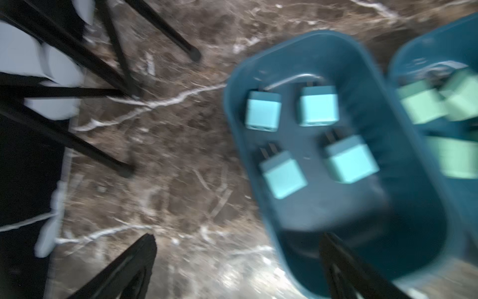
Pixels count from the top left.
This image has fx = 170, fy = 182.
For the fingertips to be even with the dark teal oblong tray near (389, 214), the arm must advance 8.3 cm.
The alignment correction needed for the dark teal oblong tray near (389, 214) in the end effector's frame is 18.6 cm right and 7.3 cm down.
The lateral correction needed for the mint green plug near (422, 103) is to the right.
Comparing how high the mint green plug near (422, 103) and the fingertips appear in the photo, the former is higher.
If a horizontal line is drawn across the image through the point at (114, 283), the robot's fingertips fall above it.
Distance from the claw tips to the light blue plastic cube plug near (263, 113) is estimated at 15.6 cm.
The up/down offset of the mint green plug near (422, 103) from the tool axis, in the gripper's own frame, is 4.1 cm up.
